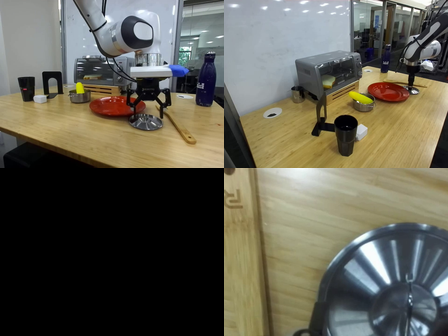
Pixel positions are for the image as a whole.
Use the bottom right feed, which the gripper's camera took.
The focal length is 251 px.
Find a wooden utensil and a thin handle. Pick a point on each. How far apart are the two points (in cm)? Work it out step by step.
Wooden utensil: pixel (240, 249), depth ≈ 15.9 cm
Thin handle: pixel (410, 303), depth ≈ 16.4 cm
Difference across the image ≈ 11.4 cm
Depth difference = 16.4 - 15.9 = 0.5 cm
Distance = sqrt(difference across the image^2 + depth difference^2) = sqrt(11.4^2 + 0.5^2) = 11.4 cm
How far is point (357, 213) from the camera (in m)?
0.160
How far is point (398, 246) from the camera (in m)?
0.159
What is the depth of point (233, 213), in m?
0.155
